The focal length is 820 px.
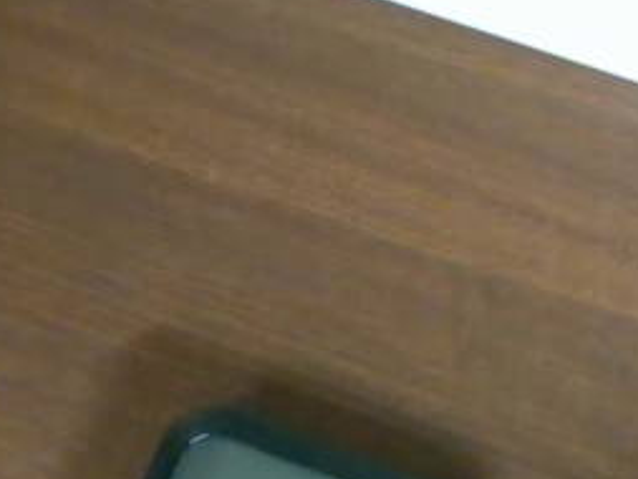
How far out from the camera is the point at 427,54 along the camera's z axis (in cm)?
49.0

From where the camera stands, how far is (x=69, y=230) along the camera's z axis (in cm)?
41.8

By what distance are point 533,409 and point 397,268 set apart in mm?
99

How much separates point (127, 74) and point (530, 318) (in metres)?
0.258

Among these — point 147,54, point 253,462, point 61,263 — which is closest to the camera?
point 253,462

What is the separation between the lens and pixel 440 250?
0.441m

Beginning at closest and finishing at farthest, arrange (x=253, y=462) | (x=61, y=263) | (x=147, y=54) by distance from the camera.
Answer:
(x=253, y=462) → (x=61, y=263) → (x=147, y=54)

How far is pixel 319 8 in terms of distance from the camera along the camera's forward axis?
0.492 meters

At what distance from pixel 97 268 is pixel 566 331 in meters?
0.245

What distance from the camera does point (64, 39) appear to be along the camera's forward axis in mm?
462

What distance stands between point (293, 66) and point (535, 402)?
0.227 metres

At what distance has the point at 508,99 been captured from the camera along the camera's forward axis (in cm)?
48.4

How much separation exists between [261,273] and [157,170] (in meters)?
0.080

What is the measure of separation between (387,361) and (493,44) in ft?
0.691

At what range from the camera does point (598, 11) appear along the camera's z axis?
0.463 m

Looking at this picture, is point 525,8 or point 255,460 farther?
point 525,8

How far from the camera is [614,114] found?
1.609 ft

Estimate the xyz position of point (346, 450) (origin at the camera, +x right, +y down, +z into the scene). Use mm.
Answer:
(12, 96, 373)

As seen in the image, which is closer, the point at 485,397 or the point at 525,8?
the point at 485,397

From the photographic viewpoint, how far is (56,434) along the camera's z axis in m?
0.378

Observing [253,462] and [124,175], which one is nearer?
[253,462]

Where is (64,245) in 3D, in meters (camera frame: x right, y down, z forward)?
(-0.130, 0.003, 0.414)

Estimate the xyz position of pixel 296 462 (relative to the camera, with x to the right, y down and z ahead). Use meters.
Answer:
(-0.011, 0.104, 0.380)
